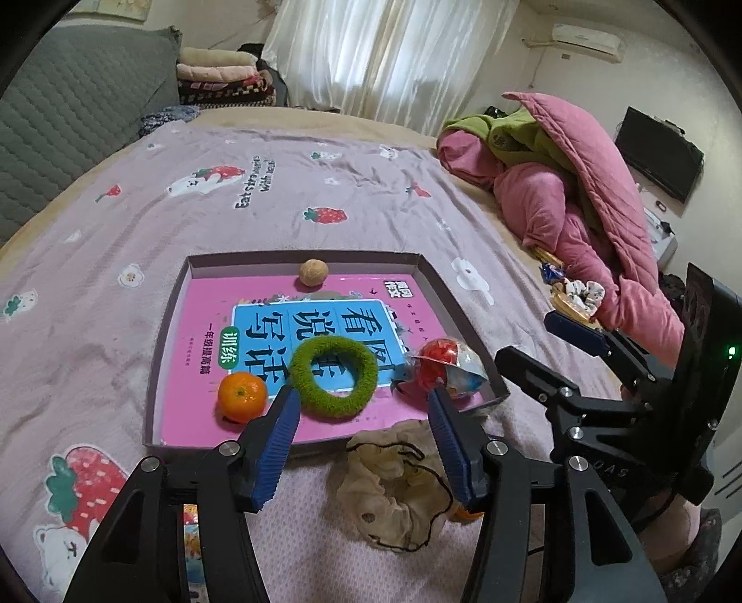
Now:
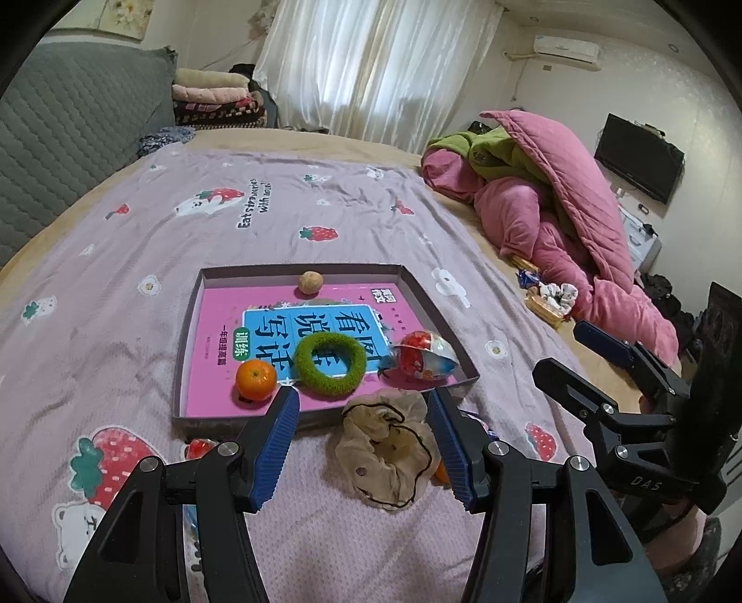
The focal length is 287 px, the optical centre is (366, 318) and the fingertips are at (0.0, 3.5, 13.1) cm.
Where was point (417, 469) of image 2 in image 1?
[434, 511]
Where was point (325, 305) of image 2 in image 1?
[330, 300]
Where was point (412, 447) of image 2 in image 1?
[429, 486]
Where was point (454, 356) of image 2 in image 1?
[483, 371]
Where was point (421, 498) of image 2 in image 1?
[436, 539]
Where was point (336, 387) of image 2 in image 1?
[340, 408]
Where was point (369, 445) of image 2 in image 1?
[378, 486]
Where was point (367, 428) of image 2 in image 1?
[376, 467]
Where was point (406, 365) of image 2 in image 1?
[426, 381]
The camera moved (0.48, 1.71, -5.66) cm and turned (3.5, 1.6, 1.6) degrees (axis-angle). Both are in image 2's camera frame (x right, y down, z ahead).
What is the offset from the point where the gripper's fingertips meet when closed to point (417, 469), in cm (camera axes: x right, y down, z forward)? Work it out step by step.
Same point in image 1: (434, 511)
Lens distortion: too large to triangulate
Depth ≈ 21.7 cm
Right of the camera ≈ 4.3 cm
Down from the camera ≈ 12.9 cm
Offset = (right, down, depth) - fingertips = (4.3, 12.9, 21.7) - (0.0, 3.5, 13.1) = (4.3, 9.4, 8.6) cm
Between the fingers? no
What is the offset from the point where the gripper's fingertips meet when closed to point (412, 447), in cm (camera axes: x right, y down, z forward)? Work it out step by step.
Same point in image 1: (429, 486)
Lens distortion: too large to triangulate
Depth ≈ 22.8 cm
Right of the camera ≈ 3.9 cm
Down from the camera ≈ 11.2 cm
Offset = (right, down, depth) - fingertips = (3.9, 11.2, 22.8) - (0.0, 3.5, 13.1) = (3.9, 7.7, 9.7) cm
Between the fingers? no
